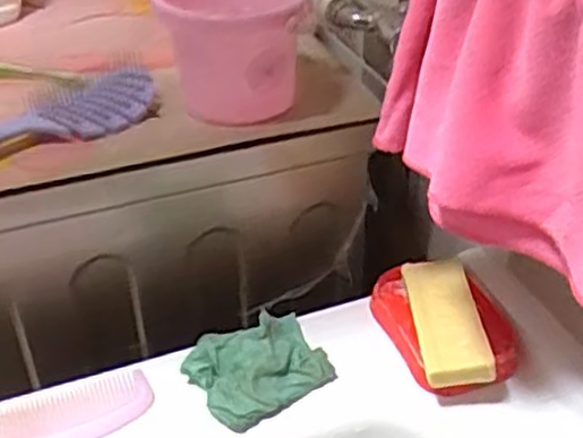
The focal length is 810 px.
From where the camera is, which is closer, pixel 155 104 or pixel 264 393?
pixel 264 393

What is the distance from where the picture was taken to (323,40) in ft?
2.77

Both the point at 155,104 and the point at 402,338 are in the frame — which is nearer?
the point at 402,338

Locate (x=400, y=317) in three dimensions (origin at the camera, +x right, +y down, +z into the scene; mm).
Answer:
(92, 83, 677)

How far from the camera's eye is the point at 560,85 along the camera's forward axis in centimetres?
43.5

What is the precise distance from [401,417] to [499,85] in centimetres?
28.2

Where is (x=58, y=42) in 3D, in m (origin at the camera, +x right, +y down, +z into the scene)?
(-0.249, -0.189, 0.882)

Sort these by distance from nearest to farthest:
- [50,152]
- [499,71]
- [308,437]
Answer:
[499,71]
[308,437]
[50,152]

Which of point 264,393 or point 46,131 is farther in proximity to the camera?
point 46,131

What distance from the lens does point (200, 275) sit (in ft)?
2.51

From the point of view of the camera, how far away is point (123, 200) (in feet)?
2.24

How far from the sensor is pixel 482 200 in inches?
18.91

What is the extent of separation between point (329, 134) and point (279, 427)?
25.6 centimetres

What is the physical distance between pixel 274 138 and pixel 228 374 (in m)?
0.20

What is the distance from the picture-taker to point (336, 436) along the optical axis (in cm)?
61.7

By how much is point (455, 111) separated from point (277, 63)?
0.847ft

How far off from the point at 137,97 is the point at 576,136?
42.8 centimetres

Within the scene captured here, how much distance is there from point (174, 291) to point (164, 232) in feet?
0.25

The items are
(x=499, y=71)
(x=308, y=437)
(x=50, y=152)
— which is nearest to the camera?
(x=499, y=71)

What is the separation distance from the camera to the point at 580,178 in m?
0.43

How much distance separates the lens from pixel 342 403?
2.071 feet

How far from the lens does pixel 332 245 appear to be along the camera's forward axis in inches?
31.16

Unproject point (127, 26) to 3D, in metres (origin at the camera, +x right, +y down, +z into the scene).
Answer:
(-0.171, -0.201, 0.856)
